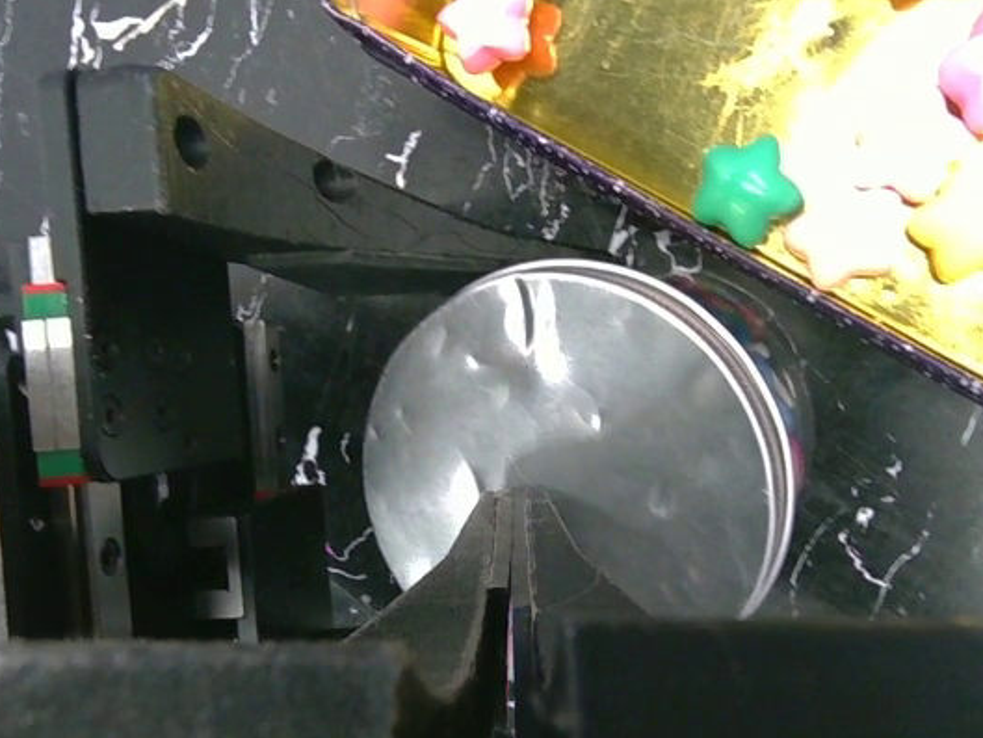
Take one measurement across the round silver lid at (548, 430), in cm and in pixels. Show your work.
True size ≈ 7.8 cm
Edges: (370, 412), (776, 454)
Apparent size = sqrt((776 - 370)^2 + (454 - 412)^2) = 408 px
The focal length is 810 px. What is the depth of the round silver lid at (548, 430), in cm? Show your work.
Depth = focal length * true size / apparent size = 810 * 7.8 / 408 = 15.5 cm
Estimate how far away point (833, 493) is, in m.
0.194
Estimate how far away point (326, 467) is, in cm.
25.5
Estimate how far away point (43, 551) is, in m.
0.121
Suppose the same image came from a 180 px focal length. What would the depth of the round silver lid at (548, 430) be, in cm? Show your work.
Depth = focal length * true size / apparent size = 180 * 7.8 / 408 = 3.4 cm
